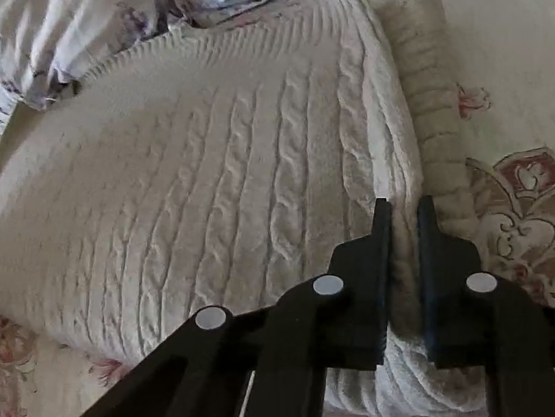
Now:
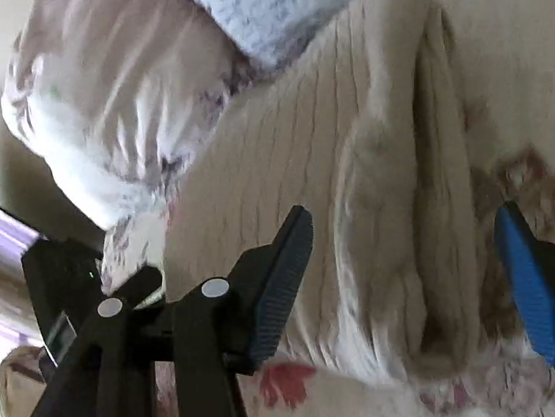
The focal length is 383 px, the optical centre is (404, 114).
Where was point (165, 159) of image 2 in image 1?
[57, 76]
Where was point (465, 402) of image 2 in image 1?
out of view
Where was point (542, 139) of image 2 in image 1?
out of view
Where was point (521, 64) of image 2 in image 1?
[534, 66]
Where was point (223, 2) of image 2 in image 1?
out of view
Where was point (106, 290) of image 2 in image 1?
out of view
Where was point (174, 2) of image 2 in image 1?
out of view
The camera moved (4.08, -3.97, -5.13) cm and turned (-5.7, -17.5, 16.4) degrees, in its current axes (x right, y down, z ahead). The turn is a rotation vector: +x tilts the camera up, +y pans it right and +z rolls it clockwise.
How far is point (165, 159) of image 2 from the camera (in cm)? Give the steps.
In image 1: (57, 76)
Lens distortion: too large to triangulate
Depth ≈ 42.8 cm
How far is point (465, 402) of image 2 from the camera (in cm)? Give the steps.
In image 1: out of view, so can't triangulate
Depth ≈ 13.1 cm
